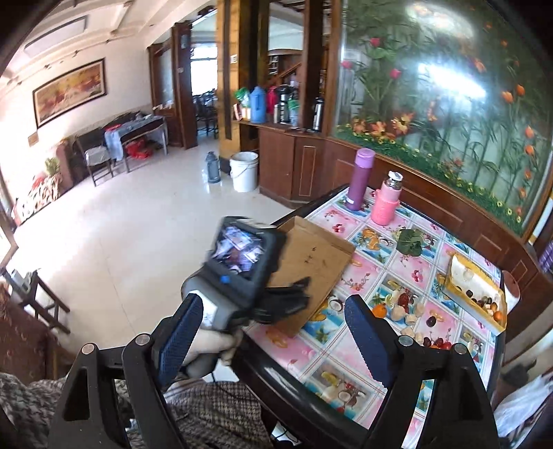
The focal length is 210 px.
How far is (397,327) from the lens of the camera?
0.399 metres

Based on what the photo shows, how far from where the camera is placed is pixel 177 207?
2034 mm

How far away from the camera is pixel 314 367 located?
0.344 meters

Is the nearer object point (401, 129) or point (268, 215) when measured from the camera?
point (401, 129)

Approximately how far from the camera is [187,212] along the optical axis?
1.965m

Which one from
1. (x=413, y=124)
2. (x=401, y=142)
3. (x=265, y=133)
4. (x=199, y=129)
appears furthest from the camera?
(x=199, y=129)

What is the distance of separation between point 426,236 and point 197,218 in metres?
1.803

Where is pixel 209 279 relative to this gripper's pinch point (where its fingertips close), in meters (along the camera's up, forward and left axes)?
(-0.011, 0.107, 0.075)

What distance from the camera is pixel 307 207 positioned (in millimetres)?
733

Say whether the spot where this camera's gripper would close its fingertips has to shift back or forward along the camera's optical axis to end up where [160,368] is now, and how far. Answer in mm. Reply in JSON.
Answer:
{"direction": "back", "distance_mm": 65}

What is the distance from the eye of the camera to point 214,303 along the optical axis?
8.09 inches

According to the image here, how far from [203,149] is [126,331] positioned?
316.7cm

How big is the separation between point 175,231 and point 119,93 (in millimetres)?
4268

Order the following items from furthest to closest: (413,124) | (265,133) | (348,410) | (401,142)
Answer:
1. (265,133)
2. (401,142)
3. (413,124)
4. (348,410)

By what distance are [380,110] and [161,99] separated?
4472 millimetres

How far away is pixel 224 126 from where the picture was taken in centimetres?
218.1

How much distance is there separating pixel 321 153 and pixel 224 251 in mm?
1640

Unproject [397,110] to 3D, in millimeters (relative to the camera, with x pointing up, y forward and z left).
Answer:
(882, 1083, -860)

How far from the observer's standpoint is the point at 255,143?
2.254 metres

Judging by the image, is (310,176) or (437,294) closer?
(437,294)

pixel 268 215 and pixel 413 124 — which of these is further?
pixel 268 215

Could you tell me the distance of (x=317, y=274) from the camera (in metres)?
0.510

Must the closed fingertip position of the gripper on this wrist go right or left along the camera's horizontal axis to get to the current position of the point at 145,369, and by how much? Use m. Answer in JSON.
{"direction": "left", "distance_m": 0.049}

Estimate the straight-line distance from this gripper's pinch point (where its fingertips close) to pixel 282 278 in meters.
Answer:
0.377

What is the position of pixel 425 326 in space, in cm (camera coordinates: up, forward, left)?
(-21.7, 39.0, -37.4)

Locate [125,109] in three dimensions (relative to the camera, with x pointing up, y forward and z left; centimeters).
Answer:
(294.4, 328.1, 336.9)

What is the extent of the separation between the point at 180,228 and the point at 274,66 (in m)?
2.001
